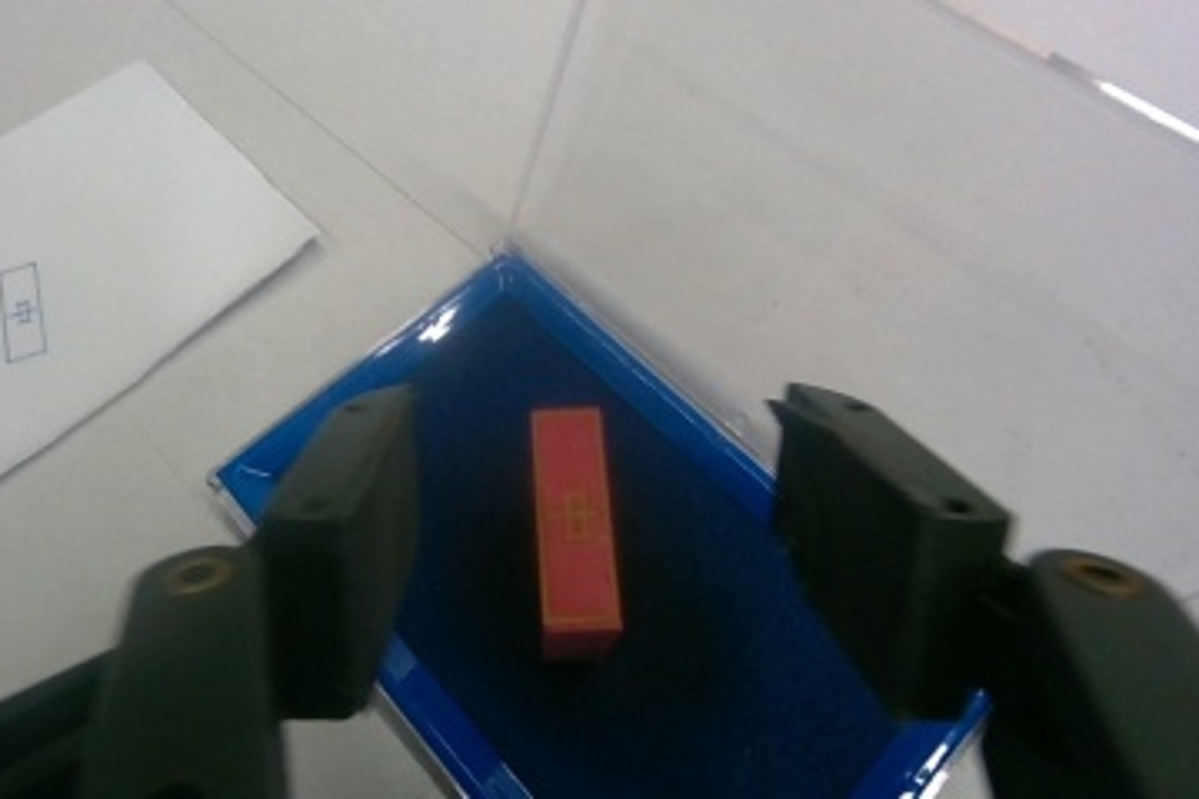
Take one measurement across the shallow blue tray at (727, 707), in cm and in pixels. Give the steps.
Physical span ≈ 8.1 cm
Opposite edges: (437, 758), (750, 459)
Span in the image = √((750 - 437)² + (758 - 459)²) = 433 px
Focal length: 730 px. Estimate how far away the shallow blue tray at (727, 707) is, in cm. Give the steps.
Depth = focal length · physical span / span in the image = 730 · 8.1 / 433 = 13.7 cm
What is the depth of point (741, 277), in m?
0.187
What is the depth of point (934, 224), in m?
0.193
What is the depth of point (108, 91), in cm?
22.1
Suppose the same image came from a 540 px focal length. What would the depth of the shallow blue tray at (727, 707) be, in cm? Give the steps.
Depth = focal length · physical span / span in the image = 540 · 8.1 / 433 = 10.1 cm
